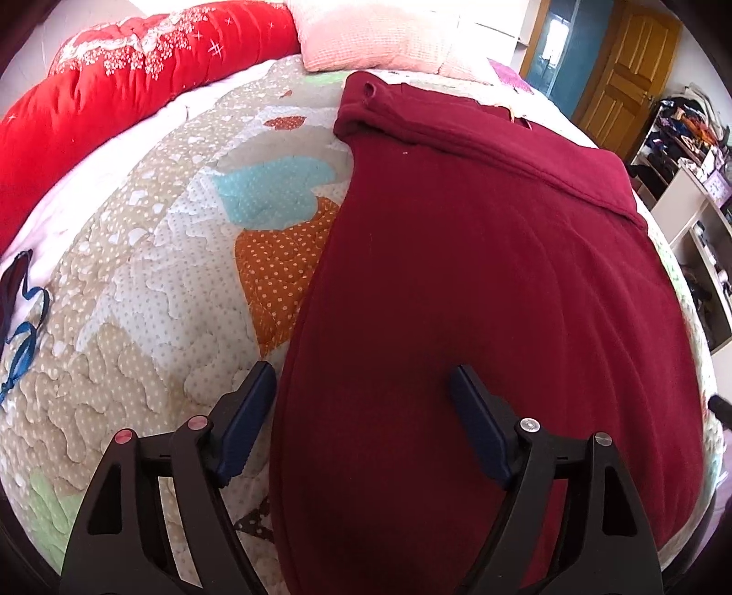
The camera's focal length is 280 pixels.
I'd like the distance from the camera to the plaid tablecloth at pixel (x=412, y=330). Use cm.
No plaid tablecloth in this image
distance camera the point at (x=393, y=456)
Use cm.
9
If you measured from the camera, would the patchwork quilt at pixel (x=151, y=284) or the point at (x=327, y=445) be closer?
point at (x=327, y=445)
